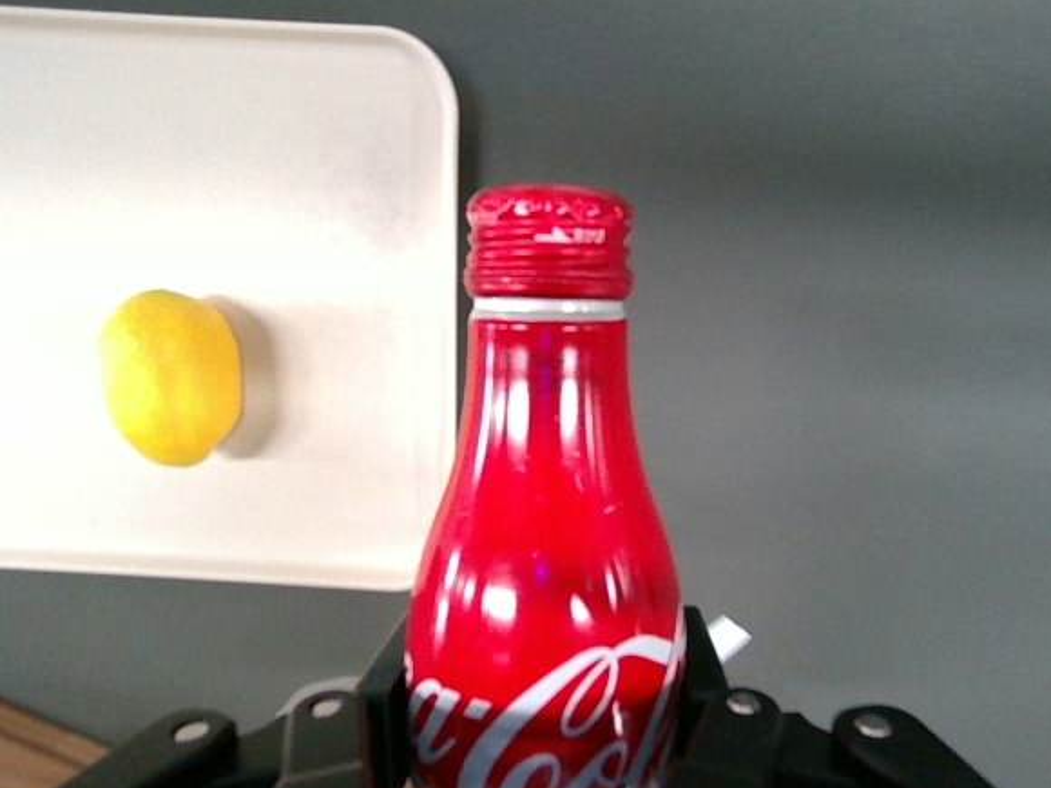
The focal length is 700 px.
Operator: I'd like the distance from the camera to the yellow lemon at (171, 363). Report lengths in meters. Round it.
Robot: Approximately 0.30 m.
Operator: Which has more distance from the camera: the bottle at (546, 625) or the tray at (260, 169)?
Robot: The tray.
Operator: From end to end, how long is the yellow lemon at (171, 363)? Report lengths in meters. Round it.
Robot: Approximately 0.08 m.
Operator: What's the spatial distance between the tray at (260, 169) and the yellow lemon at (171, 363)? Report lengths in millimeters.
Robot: Approximately 98 mm.
